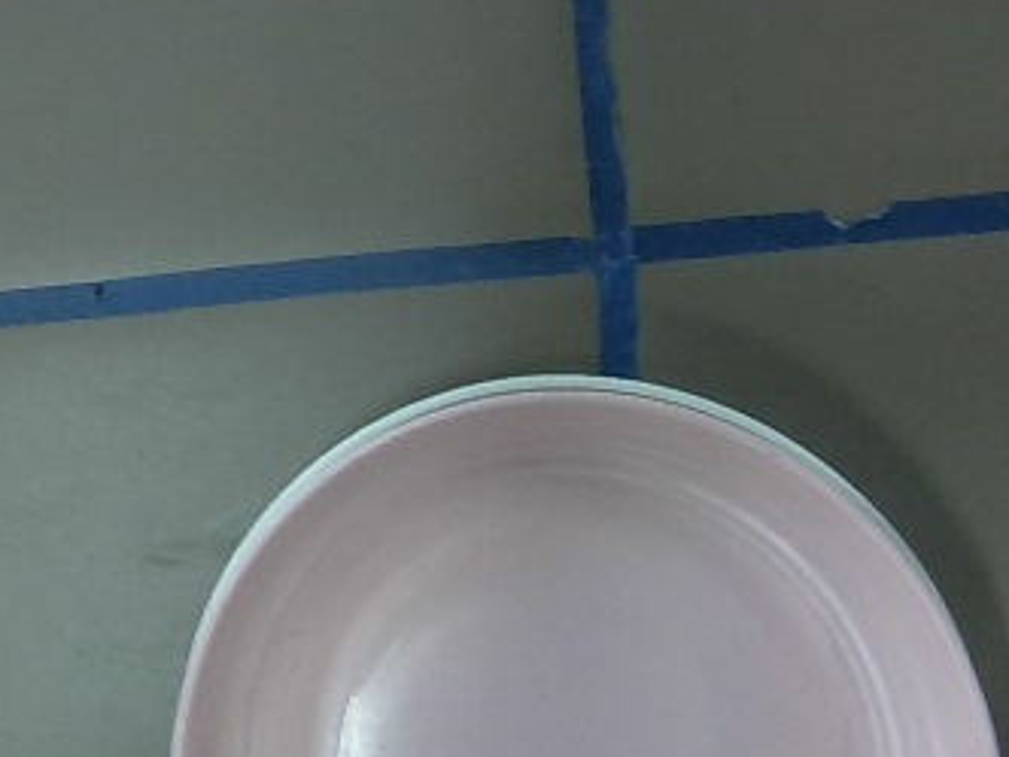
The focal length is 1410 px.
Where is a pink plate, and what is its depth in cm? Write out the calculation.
Pixel: (581, 706)
Opposite edges: (177, 717), (989, 717)
Span in the image = 989 − 177 = 812 px
True span ≈ 20.2 cm
Distance = focal length × true span / span in the image = 1410 × 20.2 / 812 = 35.1 cm
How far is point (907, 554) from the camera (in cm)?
34.5
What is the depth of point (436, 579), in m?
0.38
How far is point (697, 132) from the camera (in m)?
0.37
